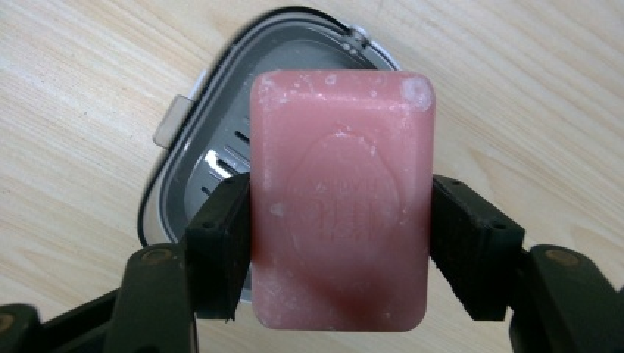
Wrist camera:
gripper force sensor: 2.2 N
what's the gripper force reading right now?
The gripper force sensor reads 2.2 N.
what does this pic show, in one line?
A black gripper holds a pink bar of what looks like soap over a grey slotted dish on a light wood-grain surface.
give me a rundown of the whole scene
A black gripper is holding a pink, rounded rectangular bar that looks like soap, with a worn oval imprint and some pale specks on it. Behind it is an open grey slotted dish with a dark rim and a light latch on the left. Everything is over a light wood-grain surface.
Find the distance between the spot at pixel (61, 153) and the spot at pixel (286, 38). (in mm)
145 mm
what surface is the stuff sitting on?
Light wood-grain surface
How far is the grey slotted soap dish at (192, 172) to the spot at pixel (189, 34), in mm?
74 mm
